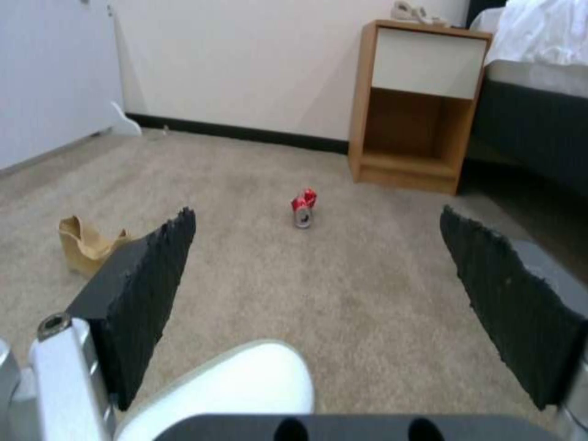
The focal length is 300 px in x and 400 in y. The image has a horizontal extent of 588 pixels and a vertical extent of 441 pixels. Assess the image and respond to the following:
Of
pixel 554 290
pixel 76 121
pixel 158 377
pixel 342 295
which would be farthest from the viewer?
pixel 76 121

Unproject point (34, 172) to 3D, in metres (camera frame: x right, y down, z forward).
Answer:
(-0.846, -0.119, 0.967)

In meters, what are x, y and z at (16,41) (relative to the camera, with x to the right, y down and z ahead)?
(-0.870, -0.421, 0.935)

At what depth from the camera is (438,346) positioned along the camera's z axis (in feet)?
1.837

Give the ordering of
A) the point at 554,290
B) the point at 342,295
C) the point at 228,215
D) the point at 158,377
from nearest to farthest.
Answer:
the point at 554,290 < the point at 158,377 < the point at 342,295 < the point at 228,215

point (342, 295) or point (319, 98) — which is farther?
point (319, 98)

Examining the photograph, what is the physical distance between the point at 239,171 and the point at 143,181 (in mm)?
338

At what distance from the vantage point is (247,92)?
4.671ft

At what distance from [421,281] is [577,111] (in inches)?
19.16

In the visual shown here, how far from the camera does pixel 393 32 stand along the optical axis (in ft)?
3.336

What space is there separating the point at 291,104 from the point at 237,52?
30.2 cm

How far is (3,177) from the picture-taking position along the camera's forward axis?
0.921 metres

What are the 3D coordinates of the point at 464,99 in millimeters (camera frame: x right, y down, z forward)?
(640, -342, 1112)

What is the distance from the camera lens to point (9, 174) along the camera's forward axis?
0.939 metres

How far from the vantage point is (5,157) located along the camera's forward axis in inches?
36.27

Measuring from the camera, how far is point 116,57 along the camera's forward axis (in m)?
1.386

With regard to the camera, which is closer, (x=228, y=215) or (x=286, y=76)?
(x=228, y=215)

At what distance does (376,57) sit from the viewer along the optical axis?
1047 millimetres

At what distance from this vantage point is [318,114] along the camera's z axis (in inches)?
56.34

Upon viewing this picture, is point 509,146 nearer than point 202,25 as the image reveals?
Yes

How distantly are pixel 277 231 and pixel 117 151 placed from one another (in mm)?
788

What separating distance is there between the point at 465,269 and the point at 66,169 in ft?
4.067

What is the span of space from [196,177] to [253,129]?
0.480 metres
